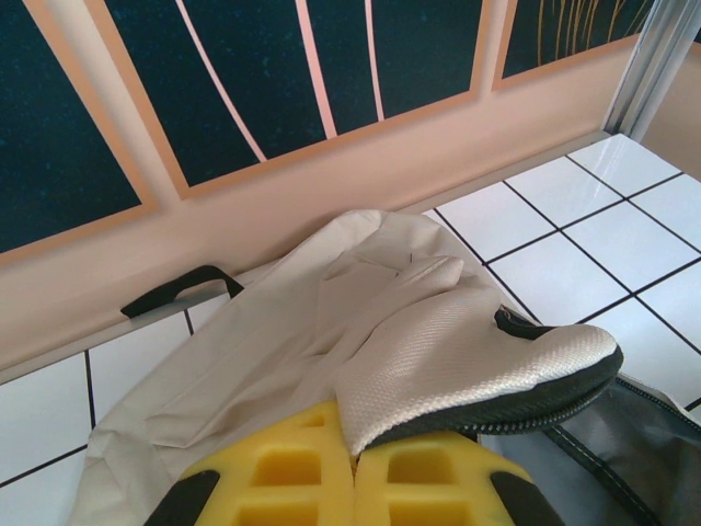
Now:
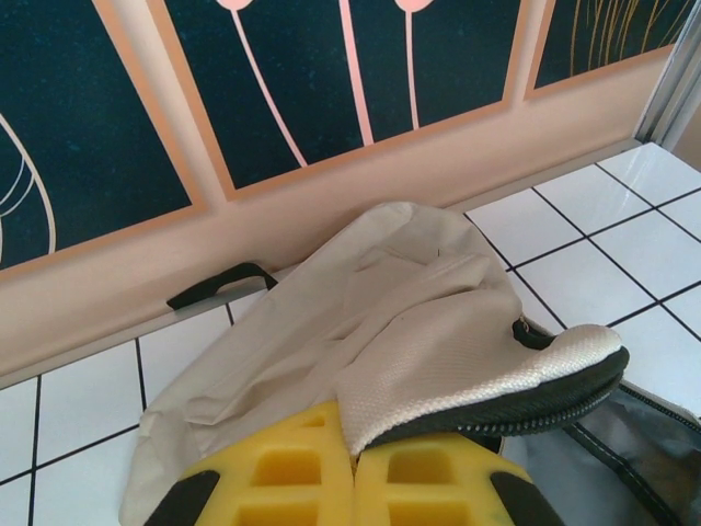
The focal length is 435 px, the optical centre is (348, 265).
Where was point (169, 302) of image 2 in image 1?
[123, 310]
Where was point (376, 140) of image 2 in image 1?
[339, 133]
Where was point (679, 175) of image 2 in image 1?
[649, 166]
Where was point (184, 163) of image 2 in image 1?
[129, 159]
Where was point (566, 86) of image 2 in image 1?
[534, 75]
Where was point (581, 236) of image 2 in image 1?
[553, 229]
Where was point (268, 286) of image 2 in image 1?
[231, 291]
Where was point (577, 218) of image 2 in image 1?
[549, 211]
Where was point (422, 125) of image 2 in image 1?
[387, 116]
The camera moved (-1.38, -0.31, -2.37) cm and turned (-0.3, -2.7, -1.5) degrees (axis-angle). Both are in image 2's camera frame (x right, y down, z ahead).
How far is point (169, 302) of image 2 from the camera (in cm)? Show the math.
Match in image 1: (123, 310)
Lens distortion: small
Corrected for the turn = (123, 310) rotated by (0.3, 2.7, 1.5) degrees = (147, 301)
Disparity in x = 147 − 169 = -22 px
Pixels from centre = 147 − 348 = -201 px
Depth = (focal length × move right − pixels from centre × move ahead) ÷ disparity = (435 × (-1.38) − (-201) × (-2.37)) ÷ (-22) = (-600.3 − 476.37) ÷ (-22) = -1076.67 ÷ (-22) = 48.9 cm
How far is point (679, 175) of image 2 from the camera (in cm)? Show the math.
Match in image 1: (649, 166)
Lens distortion: small
Corrected for the turn = (649, 166) rotated by (0.3, 2.7, 1.5) degrees = (683, 169)
Disparity in y = 169 − 175 = -6 px, too small to triangulate
Estimated depth ≈ 53.7 cm
